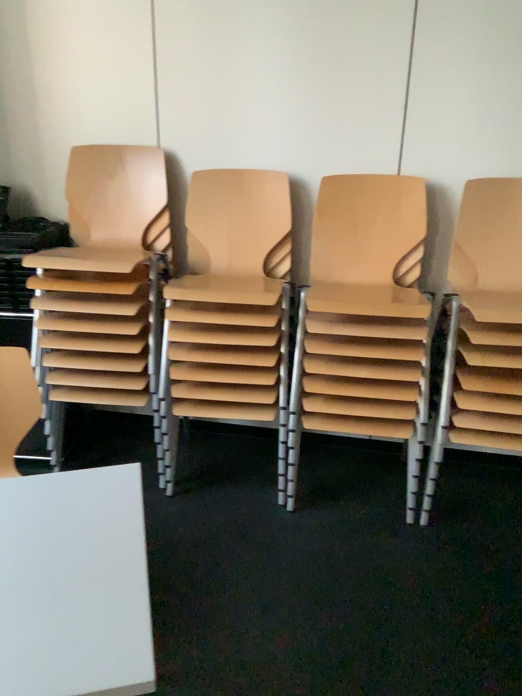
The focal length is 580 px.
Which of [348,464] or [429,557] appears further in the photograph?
[348,464]

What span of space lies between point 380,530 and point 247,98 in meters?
1.80

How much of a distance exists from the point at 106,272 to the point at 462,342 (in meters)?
1.35

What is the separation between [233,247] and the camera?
241cm

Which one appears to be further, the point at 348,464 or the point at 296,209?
the point at 348,464

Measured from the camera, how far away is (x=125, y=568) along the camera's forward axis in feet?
3.56

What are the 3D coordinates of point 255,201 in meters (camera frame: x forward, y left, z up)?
(2.37, 0.02, 0.57)

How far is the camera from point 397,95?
2215mm

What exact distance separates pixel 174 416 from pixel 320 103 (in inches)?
54.2

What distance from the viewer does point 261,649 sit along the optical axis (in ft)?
5.79

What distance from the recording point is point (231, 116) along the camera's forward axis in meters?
2.36

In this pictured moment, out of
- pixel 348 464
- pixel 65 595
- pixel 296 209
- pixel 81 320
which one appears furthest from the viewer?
pixel 348 464

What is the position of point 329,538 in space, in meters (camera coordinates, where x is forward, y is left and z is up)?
(2.24, -0.27, -0.77)

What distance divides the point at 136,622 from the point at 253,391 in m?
1.29

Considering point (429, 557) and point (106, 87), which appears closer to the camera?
point (429, 557)

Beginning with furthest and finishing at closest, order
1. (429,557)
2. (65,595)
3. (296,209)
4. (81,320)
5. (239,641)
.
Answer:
(296,209) → (81,320) → (429,557) → (239,641) → (65,595)

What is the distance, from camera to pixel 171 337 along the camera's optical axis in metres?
2.14

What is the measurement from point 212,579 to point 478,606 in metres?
0.91

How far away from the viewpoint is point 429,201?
2.33 metres

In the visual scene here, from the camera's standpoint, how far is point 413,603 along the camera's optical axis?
194cm

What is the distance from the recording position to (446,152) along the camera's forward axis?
7.42ft

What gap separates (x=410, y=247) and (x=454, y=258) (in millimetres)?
177

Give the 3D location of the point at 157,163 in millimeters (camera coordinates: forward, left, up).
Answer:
(2439, 432, 748)
